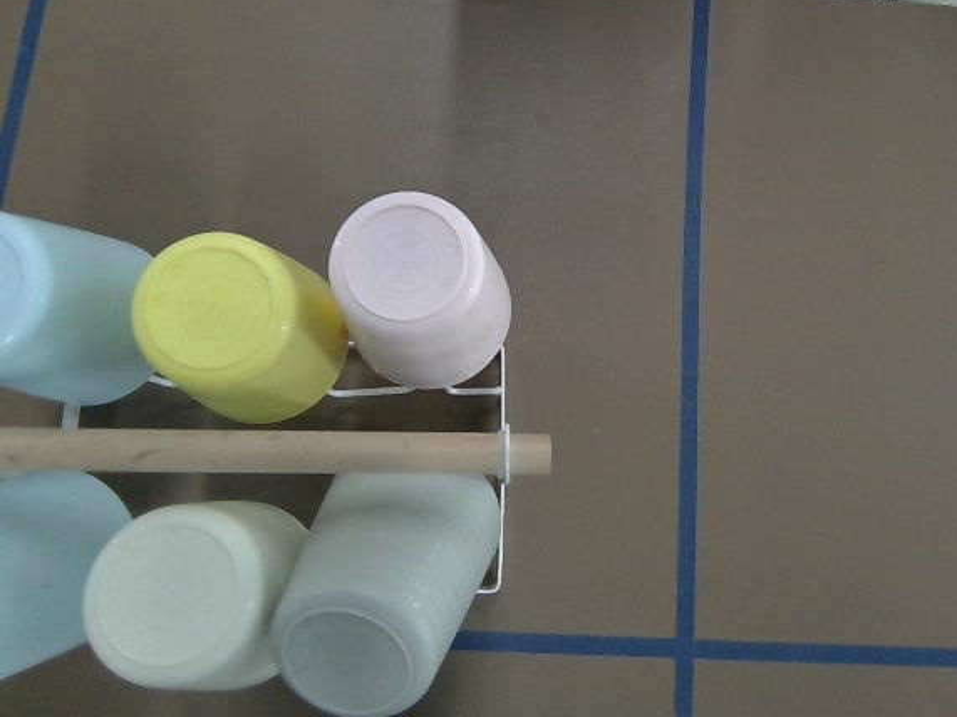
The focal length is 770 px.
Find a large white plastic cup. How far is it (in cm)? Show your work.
Location: (399, 548)
Edge pixels: (304, 549), (461, 620)
Apparent size = √((461 - 304)² + (620 - 549)²) = 172 px
Real size ≈ 6.1 cm
Depth = focal length · real size / apparent size = 770 · 6.1 / 172 = 27.3 cm
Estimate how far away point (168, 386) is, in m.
0.413
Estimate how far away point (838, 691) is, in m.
0.413
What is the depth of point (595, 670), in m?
0.406
